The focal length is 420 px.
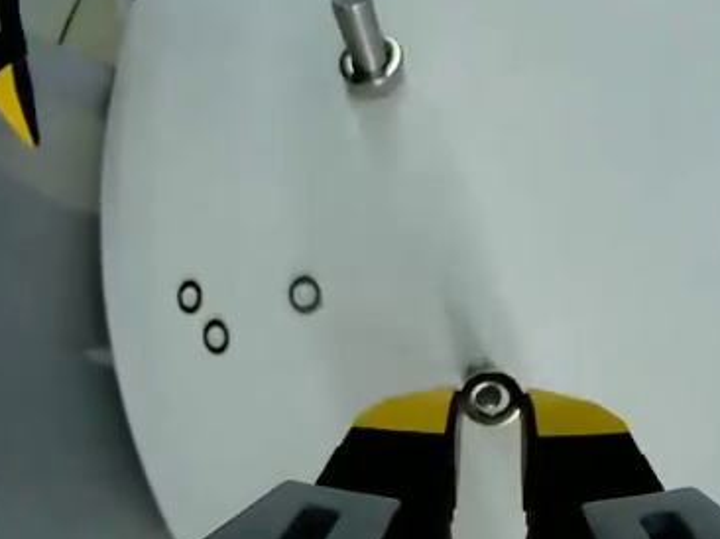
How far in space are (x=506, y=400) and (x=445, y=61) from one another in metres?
0.184

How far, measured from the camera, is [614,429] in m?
0.074

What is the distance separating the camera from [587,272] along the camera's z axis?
0.174 m

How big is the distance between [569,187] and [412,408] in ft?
0.477

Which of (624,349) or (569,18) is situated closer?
(624,349)

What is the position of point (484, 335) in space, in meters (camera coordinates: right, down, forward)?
(0.055, 0.031, 0.182)

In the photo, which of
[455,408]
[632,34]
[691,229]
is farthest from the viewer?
[632,34]

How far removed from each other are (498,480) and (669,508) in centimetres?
13.6

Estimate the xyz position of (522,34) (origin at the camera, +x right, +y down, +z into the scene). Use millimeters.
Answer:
(90, -139, 205)

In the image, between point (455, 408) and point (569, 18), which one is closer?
point (455, 408)

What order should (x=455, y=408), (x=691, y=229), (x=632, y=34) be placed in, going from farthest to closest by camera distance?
1. (x=632, y=34)
2. (x=691, y=229)
3. (x=455, y=408)

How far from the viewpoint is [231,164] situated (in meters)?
0.232

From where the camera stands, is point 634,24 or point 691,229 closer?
point 691,229

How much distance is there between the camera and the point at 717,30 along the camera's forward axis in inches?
6.77

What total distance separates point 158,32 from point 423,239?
0.285m

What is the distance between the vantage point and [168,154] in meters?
0.247

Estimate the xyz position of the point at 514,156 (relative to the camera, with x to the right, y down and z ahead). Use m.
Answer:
(0.076, -0.056, 0.193)

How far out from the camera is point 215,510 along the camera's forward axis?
20.0 centimetres

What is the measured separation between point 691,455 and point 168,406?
0.911 ft

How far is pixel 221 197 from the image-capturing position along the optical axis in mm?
229

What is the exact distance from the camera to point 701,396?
148 mm

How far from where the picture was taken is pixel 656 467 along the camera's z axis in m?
0.149

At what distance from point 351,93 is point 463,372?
160 millimetres
